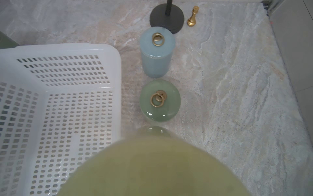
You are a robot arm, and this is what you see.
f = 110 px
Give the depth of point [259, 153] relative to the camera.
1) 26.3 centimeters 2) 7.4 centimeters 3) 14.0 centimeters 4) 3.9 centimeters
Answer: 1)
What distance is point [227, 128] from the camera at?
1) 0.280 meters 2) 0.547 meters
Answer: 1)
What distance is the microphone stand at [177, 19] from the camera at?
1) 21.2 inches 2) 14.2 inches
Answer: 2)
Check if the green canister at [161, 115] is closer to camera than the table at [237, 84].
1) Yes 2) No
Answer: 1)
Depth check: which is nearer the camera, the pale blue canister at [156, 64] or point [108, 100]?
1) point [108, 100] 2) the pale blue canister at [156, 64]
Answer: 2)
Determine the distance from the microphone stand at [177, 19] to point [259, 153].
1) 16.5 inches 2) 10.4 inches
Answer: 1)
